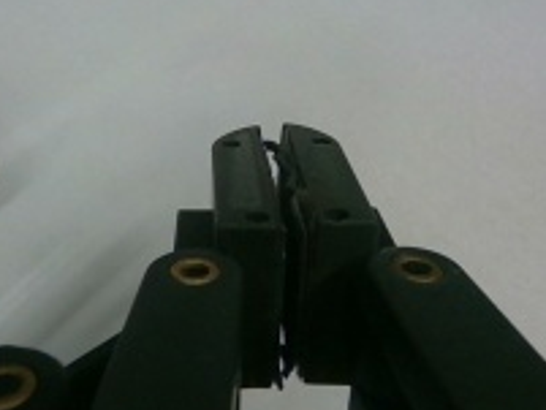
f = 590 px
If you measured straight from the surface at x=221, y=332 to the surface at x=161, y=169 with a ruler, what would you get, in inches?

4.8 in

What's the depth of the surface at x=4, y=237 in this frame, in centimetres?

16.1 cm

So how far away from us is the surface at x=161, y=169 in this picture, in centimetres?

17.9 cm

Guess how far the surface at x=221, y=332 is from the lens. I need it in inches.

2.5 in

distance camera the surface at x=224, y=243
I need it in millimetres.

80 mm

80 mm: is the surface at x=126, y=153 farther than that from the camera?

yes

